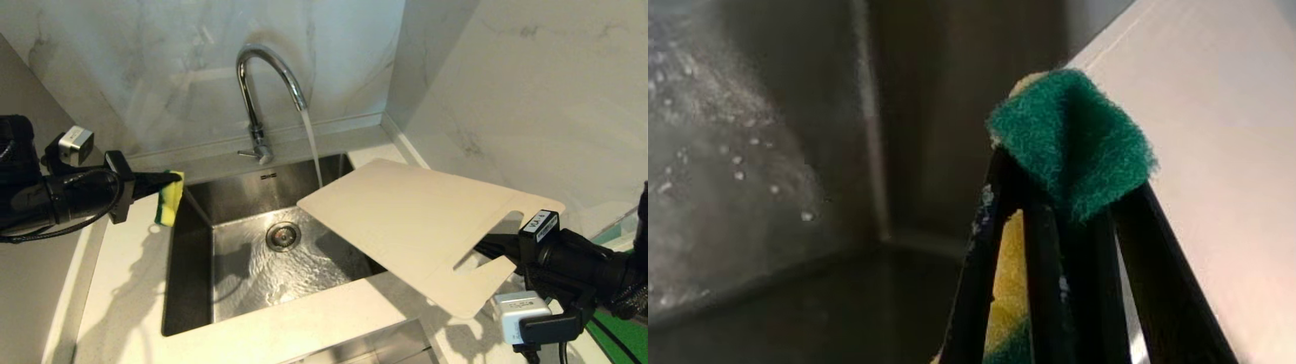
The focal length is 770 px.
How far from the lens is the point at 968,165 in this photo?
62.1cm

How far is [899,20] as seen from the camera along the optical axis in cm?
63.0

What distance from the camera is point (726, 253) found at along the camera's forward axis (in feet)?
1.850

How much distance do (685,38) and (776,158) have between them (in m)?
0.110

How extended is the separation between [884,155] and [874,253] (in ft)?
0.276

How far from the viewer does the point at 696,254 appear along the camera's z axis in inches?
21.53

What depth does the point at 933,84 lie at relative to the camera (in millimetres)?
625

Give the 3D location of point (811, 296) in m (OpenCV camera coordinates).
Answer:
(-0.118, 0.084, 0.565)

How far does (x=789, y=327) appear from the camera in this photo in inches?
20.39

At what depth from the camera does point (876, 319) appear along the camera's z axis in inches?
20.73

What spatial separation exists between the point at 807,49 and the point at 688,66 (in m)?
0.102

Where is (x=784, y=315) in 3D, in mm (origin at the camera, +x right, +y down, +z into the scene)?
(-130, 92, 535)

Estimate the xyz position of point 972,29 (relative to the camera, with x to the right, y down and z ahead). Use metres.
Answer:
(-0.001, -0.118, 0.595)

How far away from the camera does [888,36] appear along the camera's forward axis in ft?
2.093

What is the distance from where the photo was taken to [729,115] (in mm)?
570
